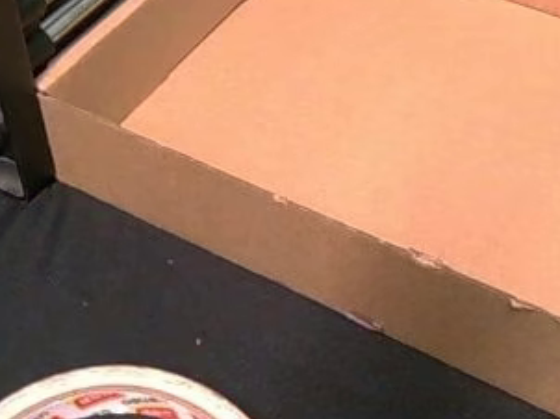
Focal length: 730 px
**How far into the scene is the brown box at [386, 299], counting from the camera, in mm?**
Around 206 mm.

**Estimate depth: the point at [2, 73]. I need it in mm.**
207 mm from the camera.

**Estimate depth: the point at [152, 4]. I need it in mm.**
264 mm from the camera.

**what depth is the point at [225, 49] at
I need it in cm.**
Depth: 30.7 cm.

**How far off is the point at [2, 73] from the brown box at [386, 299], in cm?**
Approximately 12.6 cm.

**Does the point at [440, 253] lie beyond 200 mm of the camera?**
Yes

